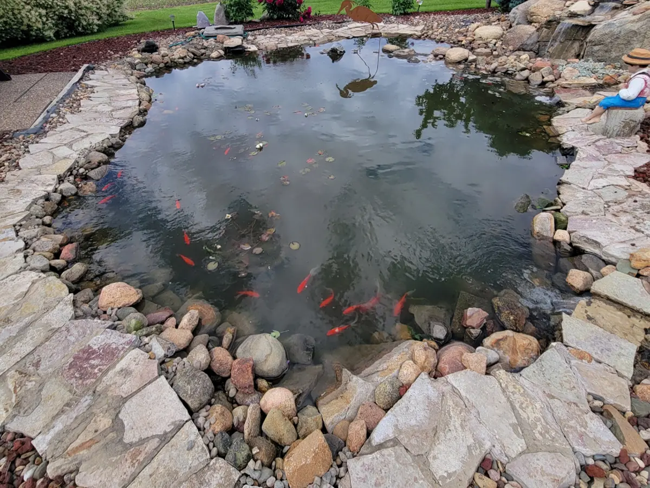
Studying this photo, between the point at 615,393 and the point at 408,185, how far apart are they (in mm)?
3505

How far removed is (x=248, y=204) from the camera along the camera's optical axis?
16.4 ft

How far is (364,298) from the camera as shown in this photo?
149 inches

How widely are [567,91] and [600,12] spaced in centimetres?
328

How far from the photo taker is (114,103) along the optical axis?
7.61m

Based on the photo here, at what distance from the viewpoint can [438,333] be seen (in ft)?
11.1

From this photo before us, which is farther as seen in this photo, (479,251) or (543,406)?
(479,251)

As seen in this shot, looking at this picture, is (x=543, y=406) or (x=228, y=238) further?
(x=228, y=238)

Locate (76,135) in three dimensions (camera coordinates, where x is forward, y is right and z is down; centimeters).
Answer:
(632, -456, -199)

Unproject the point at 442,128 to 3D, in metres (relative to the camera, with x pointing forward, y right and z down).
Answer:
(6.85, 2.34, -2.29)

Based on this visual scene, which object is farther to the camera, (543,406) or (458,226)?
(458,226)

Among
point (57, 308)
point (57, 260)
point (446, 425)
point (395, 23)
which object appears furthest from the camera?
point (395, 23)

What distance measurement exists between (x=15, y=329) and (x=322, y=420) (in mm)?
2789

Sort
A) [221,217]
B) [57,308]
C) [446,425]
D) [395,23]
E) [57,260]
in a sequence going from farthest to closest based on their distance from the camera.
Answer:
1. [395,23]
2. [221,217]
3. [57,260]
4. [57,308]
5. [446,425]

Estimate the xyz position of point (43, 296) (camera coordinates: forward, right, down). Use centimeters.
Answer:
(339, -276, 51)

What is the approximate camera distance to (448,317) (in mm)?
3576

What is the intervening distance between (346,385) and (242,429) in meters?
0.87

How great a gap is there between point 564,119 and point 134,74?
10.4m

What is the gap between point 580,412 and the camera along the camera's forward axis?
2418 millimetres

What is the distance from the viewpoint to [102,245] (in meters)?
4.41

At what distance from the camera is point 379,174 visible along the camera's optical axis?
217 inches

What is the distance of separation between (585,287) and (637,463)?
1835 millimetres

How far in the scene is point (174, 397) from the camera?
8.51 ft
